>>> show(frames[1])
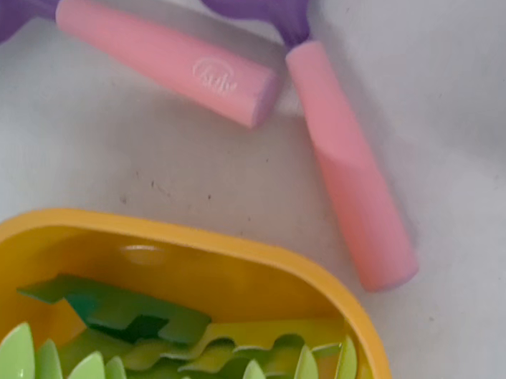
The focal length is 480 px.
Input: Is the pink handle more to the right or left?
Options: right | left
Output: right
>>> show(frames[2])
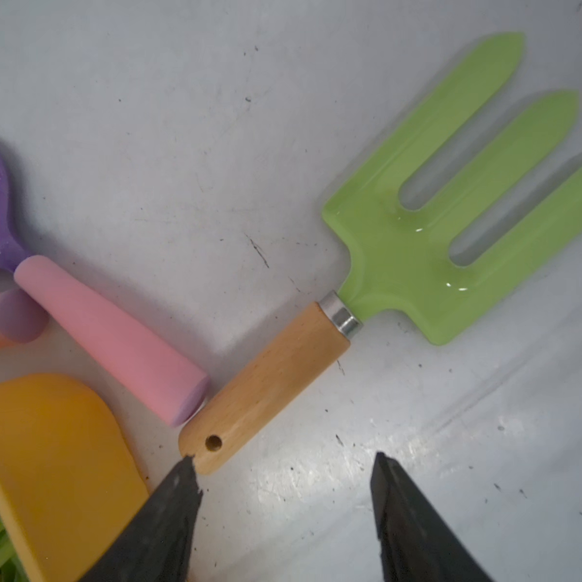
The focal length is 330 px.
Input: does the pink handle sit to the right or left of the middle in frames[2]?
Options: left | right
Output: left
